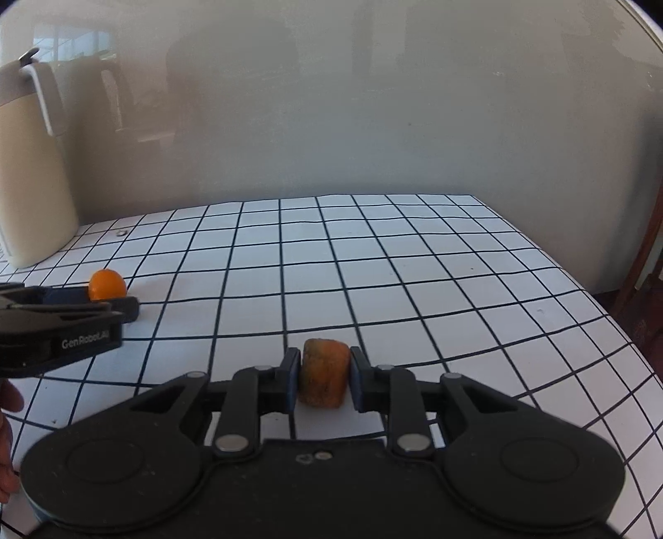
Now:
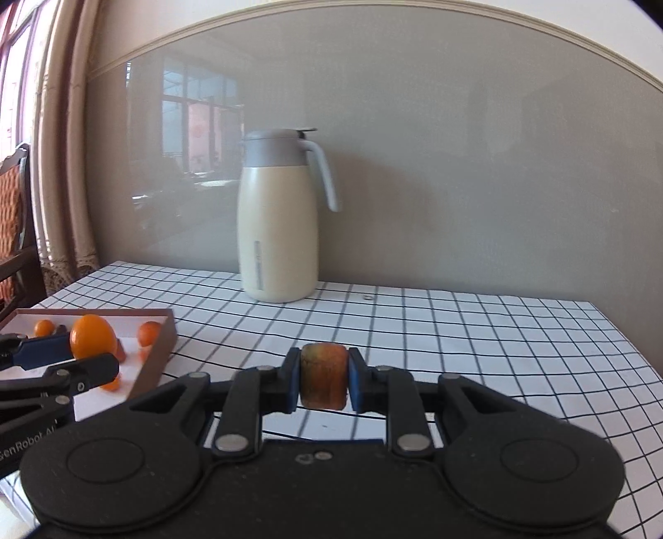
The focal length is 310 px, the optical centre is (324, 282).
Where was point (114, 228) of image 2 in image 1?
out of view
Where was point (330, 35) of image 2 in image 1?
out of view
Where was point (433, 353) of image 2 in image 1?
[155, 302]
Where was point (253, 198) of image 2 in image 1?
out of view
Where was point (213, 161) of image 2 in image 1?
out of view
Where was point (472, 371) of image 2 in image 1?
[202, 330]
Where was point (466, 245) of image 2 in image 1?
[254, 134]
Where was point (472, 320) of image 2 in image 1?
[251, 237]
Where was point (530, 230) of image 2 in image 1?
[355, 99]
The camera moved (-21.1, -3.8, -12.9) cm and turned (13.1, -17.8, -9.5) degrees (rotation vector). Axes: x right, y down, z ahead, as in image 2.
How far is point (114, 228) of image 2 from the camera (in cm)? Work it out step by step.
In image 1: out of view, so can't triangulate
Estimated depth ≈ 69.8 cm
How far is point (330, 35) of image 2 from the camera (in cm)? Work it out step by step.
In image 1: out of view, so can't triangulate
Estimated depth ≈ 44.4 cm
